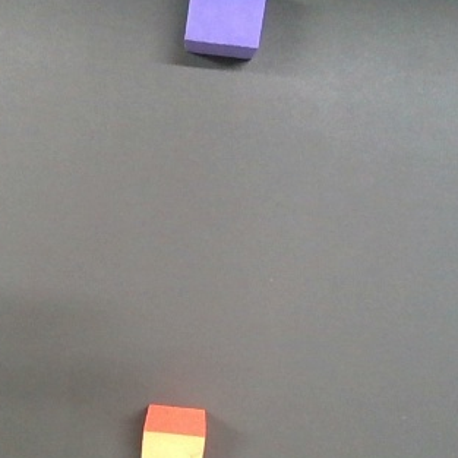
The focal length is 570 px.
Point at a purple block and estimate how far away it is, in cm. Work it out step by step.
Position in the image: (229, 9)
Endpoints: (187, 6), (264, 15)
Size in the image = sqrt((264 - 187)^2 + (15 - 6)^2) = 78 px
Real size ≈ 6.4 cm
Depth = focal length * real size / size in the image = 570 * 6.4 / 78 = 46.8 cm
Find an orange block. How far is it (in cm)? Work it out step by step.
Position in the image: (171, 449)
Endpoints: (140, 445), (204, 452)
Size in the image = sqrt((204 - 140)^2 + (452 - 445)^2) = 64 px
Real size ≈ 6.3 cm
Depth = focal length * real size / size in the image = 570 * 6.3 / 64 = 56.1 cm
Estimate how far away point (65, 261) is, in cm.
58.0
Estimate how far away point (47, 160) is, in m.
0.56
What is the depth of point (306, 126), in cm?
53.0
